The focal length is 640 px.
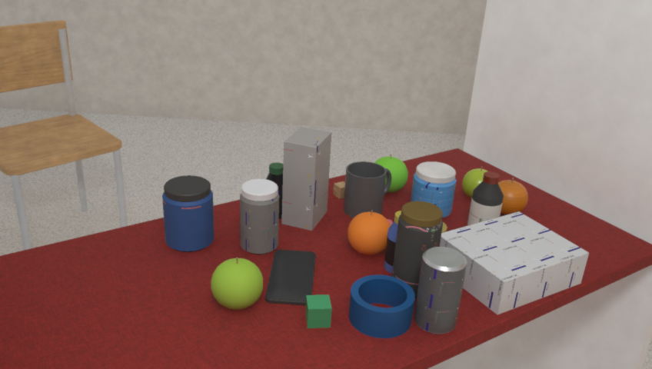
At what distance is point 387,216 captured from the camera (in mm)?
1318

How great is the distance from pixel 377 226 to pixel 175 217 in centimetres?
35.5

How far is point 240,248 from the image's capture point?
1.175 metres

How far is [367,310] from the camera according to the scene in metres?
0.953

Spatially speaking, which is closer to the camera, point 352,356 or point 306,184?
point 352,356

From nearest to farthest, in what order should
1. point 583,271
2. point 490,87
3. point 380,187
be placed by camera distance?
point 583,271, point 380,187, point 490,87

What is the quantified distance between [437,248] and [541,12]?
72.2cm

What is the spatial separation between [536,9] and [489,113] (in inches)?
11.16

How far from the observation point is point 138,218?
112.40 inches

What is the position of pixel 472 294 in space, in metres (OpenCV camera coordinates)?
(0.247, 0.186, 1.079)

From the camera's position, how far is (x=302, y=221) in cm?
124.6

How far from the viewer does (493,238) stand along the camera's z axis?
1127 mm

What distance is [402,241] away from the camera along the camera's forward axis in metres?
1.028

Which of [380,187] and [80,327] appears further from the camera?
[380,187]

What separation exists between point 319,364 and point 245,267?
0.188 meters

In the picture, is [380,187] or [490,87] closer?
[380,187]

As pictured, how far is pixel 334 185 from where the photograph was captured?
1.385 m

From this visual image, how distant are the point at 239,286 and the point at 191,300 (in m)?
0.106

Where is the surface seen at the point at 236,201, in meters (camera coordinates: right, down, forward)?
(-0.188, 0.036, 1.341)

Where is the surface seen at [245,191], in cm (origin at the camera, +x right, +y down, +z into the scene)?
(-14.0, 1.1, 111.3)

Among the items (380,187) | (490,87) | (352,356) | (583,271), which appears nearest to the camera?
(352,356)

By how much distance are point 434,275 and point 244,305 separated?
29.5 cm

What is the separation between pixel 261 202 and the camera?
1.112m
